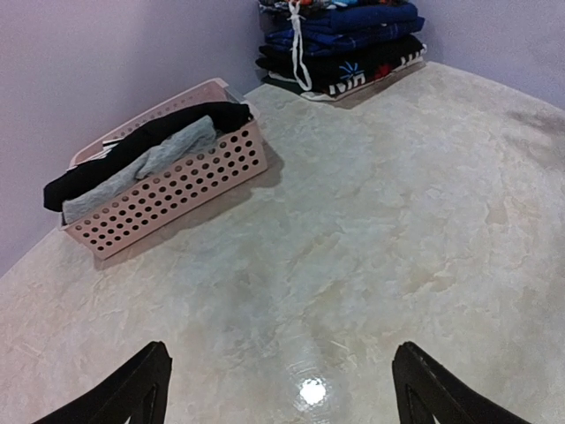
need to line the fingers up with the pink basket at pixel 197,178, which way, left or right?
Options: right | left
left
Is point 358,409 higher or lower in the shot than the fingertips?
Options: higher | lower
lower
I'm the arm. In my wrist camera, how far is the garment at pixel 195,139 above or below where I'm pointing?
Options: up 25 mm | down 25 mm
up 25 mm
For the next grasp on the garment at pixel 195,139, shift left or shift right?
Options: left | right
left
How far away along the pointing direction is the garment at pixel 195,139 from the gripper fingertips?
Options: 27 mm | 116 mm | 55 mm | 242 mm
242 mm
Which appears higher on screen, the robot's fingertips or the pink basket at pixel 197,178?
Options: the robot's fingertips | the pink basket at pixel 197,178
the pink basket at pixel 197,178
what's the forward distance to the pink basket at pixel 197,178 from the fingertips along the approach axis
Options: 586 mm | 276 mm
276 mm
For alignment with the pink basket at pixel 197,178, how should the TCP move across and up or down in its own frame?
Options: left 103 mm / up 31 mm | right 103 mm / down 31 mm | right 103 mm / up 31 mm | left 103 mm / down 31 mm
left 103 mm / down 31 mm
